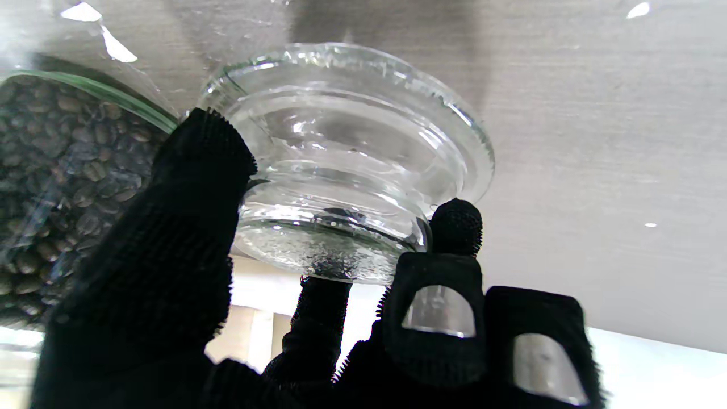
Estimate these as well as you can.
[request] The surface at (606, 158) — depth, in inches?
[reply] 4.7
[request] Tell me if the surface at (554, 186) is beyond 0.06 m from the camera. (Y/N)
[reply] Y
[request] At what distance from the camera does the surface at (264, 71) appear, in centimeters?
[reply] 8.9
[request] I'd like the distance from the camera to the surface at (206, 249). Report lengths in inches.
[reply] 2.5
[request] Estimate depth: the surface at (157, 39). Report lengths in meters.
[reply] 0.120
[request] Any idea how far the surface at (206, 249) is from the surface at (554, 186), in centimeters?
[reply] 14.7
